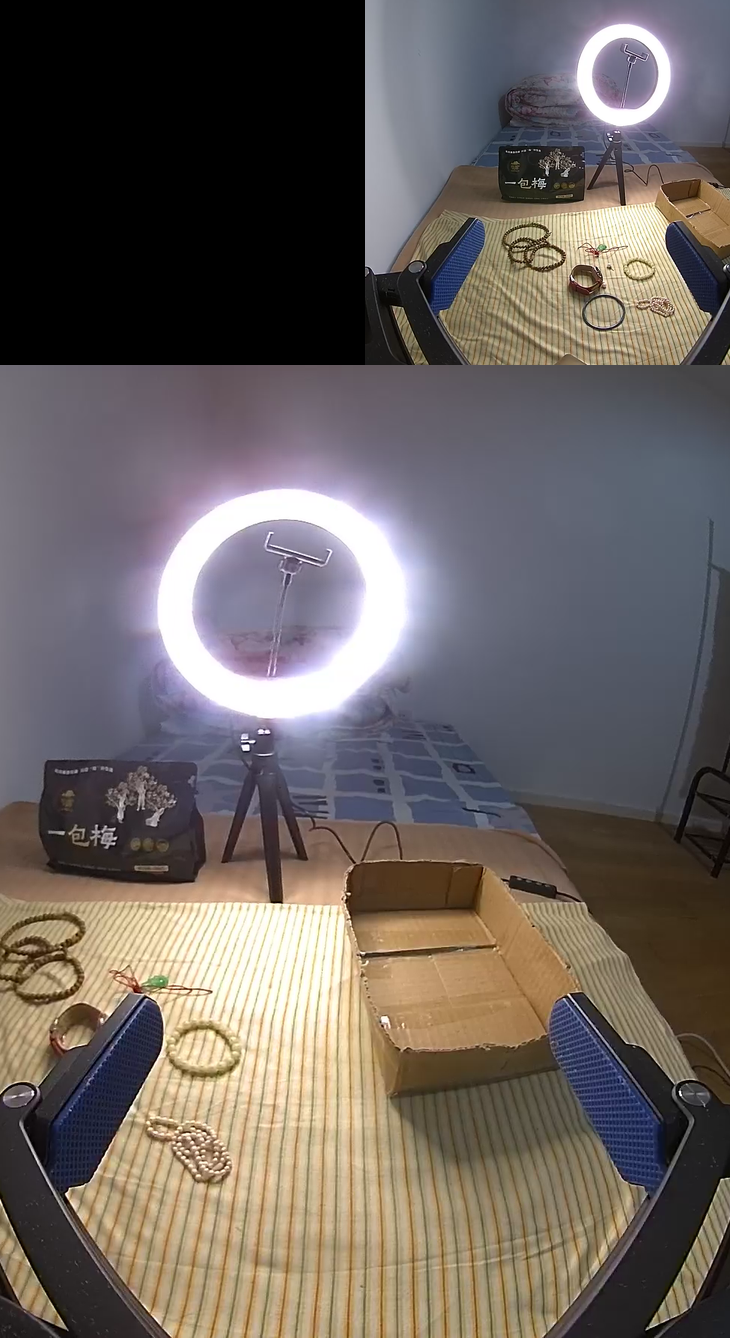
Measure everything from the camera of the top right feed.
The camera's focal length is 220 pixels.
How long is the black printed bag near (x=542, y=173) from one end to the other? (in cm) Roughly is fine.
24 centimeters
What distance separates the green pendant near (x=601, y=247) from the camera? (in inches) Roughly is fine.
17 inches
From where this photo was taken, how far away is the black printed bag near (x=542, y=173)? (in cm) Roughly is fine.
58 centimeters
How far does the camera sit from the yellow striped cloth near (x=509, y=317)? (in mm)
278 millimeters
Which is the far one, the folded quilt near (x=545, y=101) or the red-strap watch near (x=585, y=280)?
the folded quilt
